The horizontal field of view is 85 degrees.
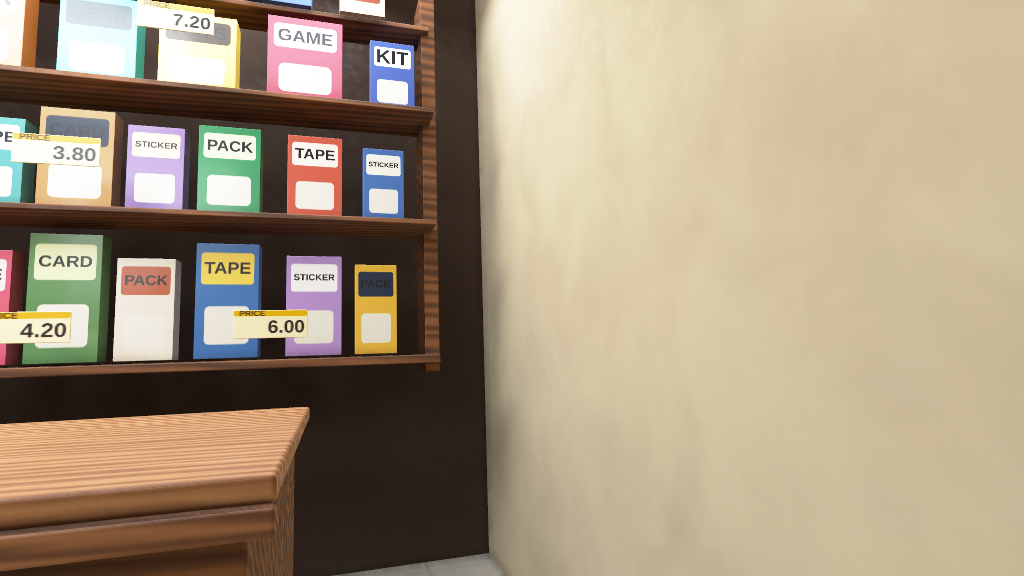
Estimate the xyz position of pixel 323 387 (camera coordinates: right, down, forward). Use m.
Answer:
(-0.850, 0.449, 2.517)

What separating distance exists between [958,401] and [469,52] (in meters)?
2.744

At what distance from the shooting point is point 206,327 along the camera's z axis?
2010mm

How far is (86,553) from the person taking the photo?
0.674 meters

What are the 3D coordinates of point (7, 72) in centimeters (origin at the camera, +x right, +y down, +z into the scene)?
(-168.4, -71.9, 186.2)

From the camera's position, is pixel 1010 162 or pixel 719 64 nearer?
pixel 1010 162

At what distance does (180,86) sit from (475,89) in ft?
4.536

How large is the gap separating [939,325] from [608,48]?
43.90 inches

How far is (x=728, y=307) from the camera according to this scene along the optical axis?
41.26 inches

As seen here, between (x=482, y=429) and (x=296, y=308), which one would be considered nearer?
(x=296, y=308)

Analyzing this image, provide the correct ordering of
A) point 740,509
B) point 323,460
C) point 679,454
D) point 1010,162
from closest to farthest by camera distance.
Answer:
point 1010,162 → point 740,509 → point 679,454 → point 323,460

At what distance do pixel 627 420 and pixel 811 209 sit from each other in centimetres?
72.9

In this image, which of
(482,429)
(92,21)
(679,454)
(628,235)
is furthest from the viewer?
(482,429)

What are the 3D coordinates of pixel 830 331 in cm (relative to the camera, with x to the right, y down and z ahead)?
(47.5, 6.5, 83.2)

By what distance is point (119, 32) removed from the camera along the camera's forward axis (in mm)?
2030

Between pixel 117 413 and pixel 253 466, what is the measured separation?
191.4cm

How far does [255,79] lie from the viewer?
2580 mm

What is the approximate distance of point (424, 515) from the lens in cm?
258.5

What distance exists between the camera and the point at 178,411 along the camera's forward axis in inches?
91.94

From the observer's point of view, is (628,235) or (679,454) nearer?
(679,454)

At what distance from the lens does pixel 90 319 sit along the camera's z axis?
75.04 inches

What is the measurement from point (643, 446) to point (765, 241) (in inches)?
23.83

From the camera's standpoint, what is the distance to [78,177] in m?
1.926
